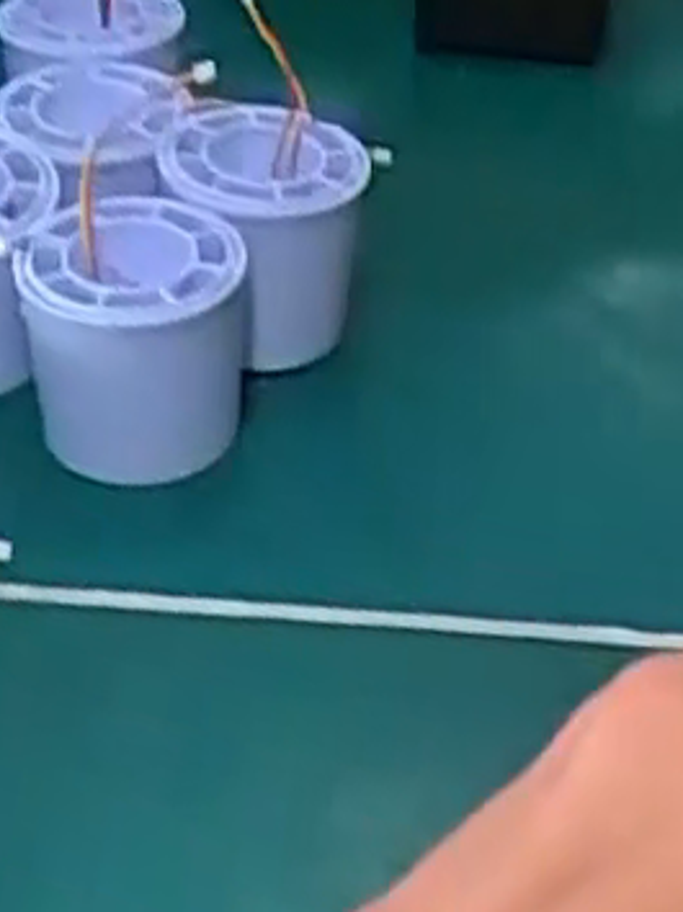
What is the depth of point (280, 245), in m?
0.445
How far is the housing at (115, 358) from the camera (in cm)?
43.8
